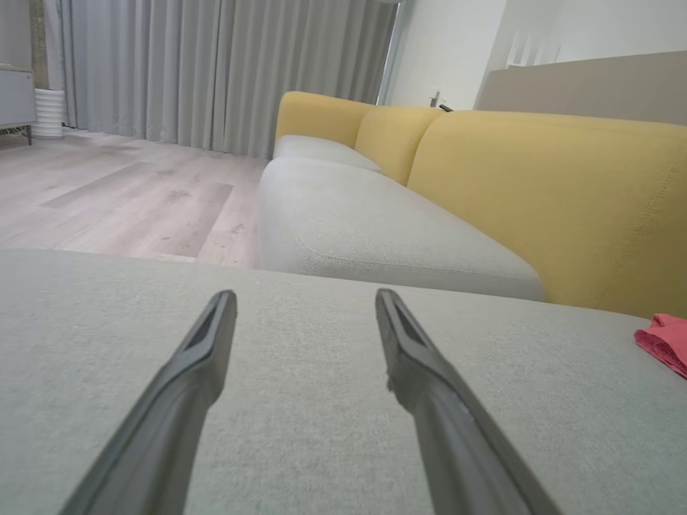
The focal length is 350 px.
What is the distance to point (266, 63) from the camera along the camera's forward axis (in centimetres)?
325.1

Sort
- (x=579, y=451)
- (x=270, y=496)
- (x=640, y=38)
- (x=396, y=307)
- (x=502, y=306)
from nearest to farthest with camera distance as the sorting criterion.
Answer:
(x=396, y=307) → (x=270, y=496) → (x=579, y=451) → (x=502, y=306) → (x=640, y=38)

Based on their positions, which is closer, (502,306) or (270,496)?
(270,496)

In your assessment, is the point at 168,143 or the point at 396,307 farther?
the point at 168,143

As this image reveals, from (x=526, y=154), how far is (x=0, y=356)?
1.09m

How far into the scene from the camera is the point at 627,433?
277 mm

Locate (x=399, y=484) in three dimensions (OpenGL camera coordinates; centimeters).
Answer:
(3.2, -12.8, -19.4)

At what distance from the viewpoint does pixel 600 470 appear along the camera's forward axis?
0.780 feet

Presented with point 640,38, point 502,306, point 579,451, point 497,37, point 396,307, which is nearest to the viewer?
point 396,307

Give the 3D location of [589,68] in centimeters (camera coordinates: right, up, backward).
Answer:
(79.7, 61.7, -121.9)

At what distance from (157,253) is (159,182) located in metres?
1.02

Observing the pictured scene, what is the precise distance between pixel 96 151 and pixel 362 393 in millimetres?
2975

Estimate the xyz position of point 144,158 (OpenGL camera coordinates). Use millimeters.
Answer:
(-1507, 757, -2509)

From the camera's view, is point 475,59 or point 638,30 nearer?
point 638,30

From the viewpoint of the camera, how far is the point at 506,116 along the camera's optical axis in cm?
118.0

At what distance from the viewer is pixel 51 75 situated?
2.60m

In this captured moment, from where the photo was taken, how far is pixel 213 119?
334.7 cm

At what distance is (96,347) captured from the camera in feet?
0.76

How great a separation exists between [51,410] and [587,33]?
6.701 feet

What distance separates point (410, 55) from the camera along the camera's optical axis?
2812 mm

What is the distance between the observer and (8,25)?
2.17 m

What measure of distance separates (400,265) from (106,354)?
1.668ft

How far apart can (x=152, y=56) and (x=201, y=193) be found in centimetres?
203.5
